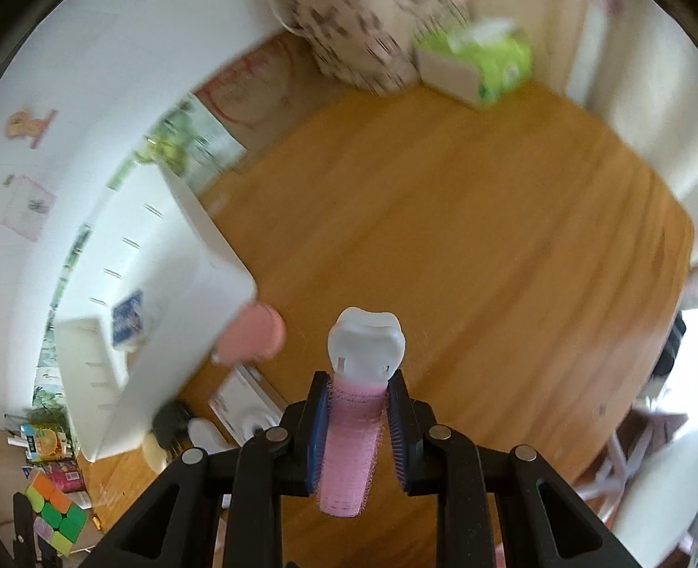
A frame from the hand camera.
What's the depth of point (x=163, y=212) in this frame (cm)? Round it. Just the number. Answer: 34
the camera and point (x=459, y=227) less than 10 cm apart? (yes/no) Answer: No
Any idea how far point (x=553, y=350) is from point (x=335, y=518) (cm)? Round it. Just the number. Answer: 23
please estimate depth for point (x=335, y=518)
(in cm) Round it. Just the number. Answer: 18
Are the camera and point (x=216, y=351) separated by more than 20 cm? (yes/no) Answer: Yes
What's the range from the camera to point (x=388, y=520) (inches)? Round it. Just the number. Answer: 7
